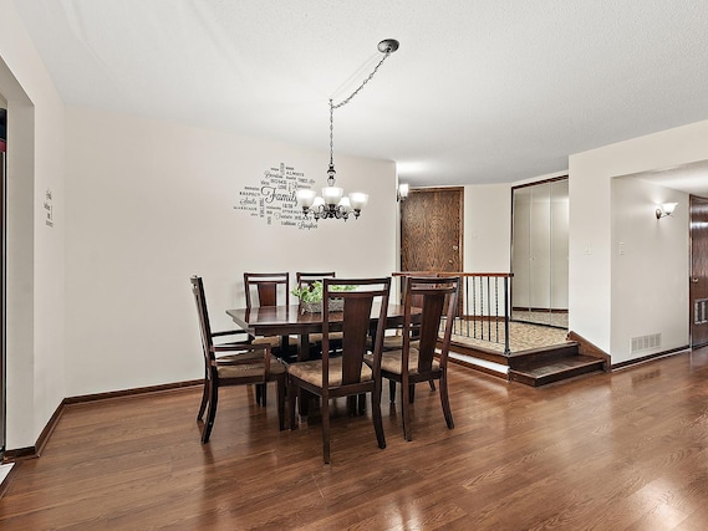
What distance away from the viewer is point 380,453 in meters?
2.44

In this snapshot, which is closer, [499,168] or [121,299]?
[121,299]

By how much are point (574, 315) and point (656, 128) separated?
2.13 meters

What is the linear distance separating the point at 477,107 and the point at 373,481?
2868 mm

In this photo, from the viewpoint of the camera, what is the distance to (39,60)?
8.18 feet

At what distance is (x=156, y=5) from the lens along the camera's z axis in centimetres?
199

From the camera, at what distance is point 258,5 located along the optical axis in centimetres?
199

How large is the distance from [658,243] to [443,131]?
127 inches

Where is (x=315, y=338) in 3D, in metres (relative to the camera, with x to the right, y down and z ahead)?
(-0.36, 0.67, 3.67)

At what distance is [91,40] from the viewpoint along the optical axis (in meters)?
2.31

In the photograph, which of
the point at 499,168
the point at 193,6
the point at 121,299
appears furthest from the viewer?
the point at 499,168

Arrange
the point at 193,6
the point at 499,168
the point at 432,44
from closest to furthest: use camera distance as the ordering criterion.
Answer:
1. the point at 193,6
2. the point at 432,44
3. the point at 499,168

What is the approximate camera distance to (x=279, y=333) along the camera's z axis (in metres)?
2.50

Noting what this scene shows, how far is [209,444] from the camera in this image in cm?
254

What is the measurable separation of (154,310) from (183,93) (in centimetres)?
187

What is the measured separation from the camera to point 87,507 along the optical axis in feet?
6.16

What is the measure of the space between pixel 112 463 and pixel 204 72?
2.51 m

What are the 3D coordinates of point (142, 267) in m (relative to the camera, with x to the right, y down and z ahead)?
(-1.88, 0.02, 3.52)

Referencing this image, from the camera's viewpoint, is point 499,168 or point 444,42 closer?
point 444,42

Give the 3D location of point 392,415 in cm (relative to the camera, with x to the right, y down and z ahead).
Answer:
(29, 114, 304)

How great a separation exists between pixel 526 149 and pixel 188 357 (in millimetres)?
4215

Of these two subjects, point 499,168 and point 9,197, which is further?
point 499,168

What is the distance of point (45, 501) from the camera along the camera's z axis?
1.93 metres
